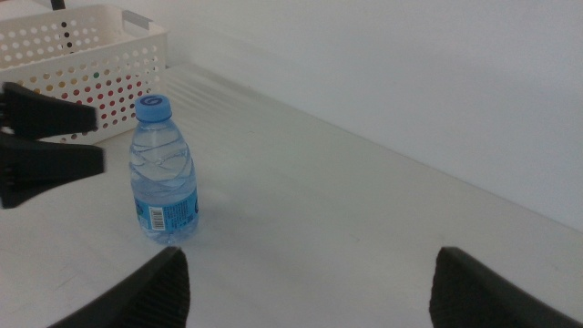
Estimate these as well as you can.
1. How far is the bottle near (160, 159) displaced sideways from the gripper fingers?
A. 13.8 cm left
B. 13.8 cm right
A
2. To get my fingers lined up with the blue cap near (152, 104), which way and how far do I move sideways?
A. 13.9 cm right
B. 13.9 cm left
B
3. How much approach distance remains between the fingertips and the blue cap near (152, 104)?
A. 12.9 cm
B. 5.9 cm
C. 62.3 cm
D. 28.4 cm
D
4. Tool tip moves 20 cm along its heading. Still short of the bottle near (160, 159) afterwards?
A. No
B. Yes
B
